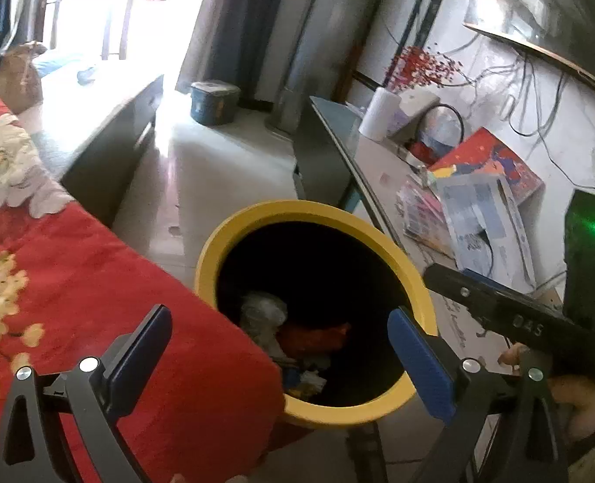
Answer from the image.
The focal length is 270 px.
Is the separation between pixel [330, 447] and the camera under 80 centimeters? Yes.
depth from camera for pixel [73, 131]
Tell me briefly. Pixel [73, 131] has a depth from the camera of 45.8 centimeters.
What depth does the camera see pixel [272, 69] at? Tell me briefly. Along the camera's viewing axis, pixel [272, 69] is 166.4 centimeters out.
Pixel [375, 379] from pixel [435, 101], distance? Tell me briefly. Pixel [375, 379] and pixel [435, 101] sit about 101.9 centimeters from each other.
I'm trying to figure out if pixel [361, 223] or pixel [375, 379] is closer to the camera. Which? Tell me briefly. Of the two, pixel [361, 223] and pixel [375, 379], the one nearest the camera is pixel [375, 379].
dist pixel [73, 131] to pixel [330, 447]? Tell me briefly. The Euclidean distance from pixel [73, 131] to pixel [330, 447] measures 104.8 centimeters.
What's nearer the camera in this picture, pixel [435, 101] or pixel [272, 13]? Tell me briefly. Comparing pixel [435, 101] with pixel [272, 13], the nearer to the camera is pixel [435, 101].
